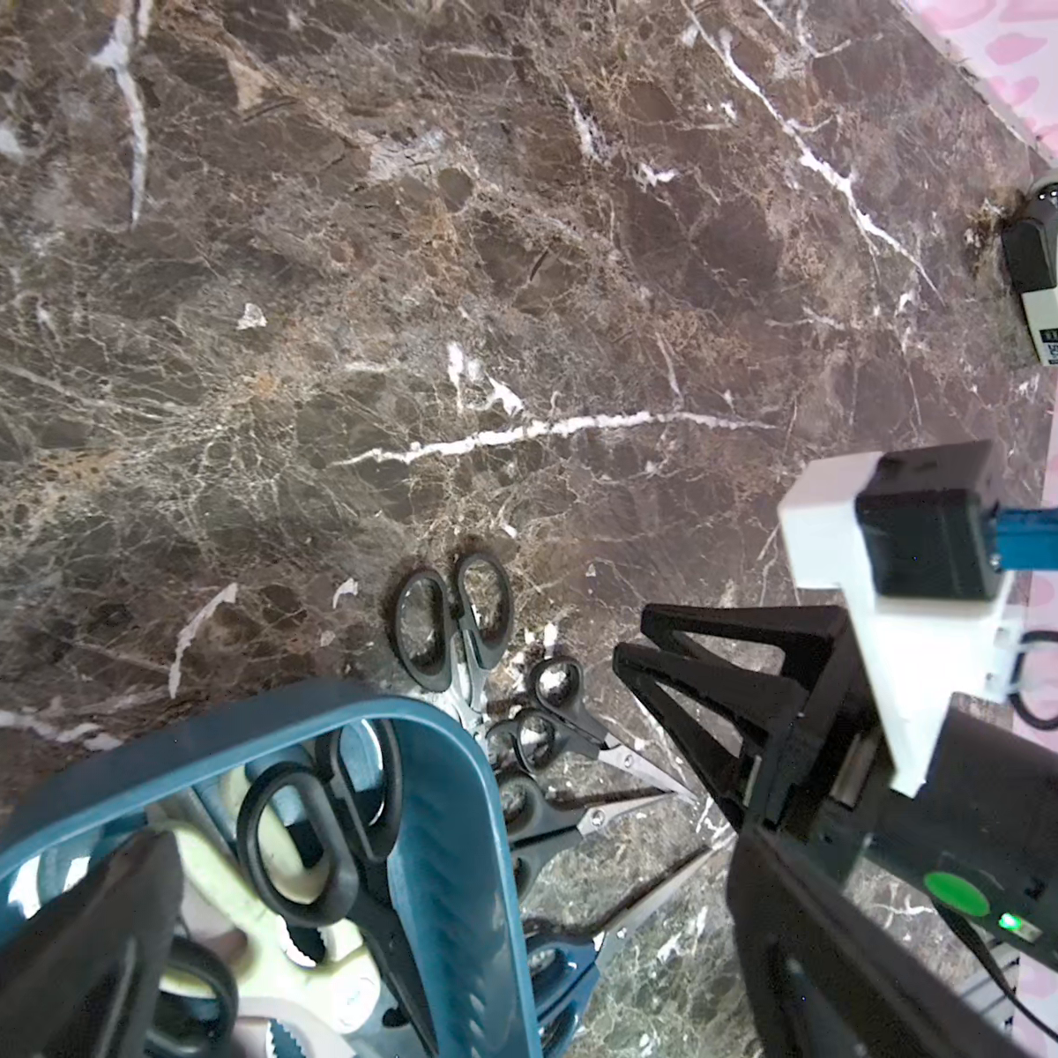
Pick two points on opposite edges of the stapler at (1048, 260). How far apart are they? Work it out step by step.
Actual size ≈ 15.1 cm
Edge pixels: (1042, 176), (1056, 365)
Size in the image = √((1056 − 1042)² + (365 − 176)²) = 190 px
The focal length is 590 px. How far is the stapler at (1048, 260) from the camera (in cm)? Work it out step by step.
Distance from the camera = focal length × actual size ÷ size in the image = 590 × 15.1 ÷ 190 = 46.9 cm
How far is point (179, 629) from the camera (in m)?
0.21
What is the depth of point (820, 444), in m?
0.39
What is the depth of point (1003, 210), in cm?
48.9
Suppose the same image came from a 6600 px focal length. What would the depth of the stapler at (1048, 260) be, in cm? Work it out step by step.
Distance from the camera = focal length × actual size ÷ size in the image = 6600 × 15.1 ÷ 190 = 524.5 cm
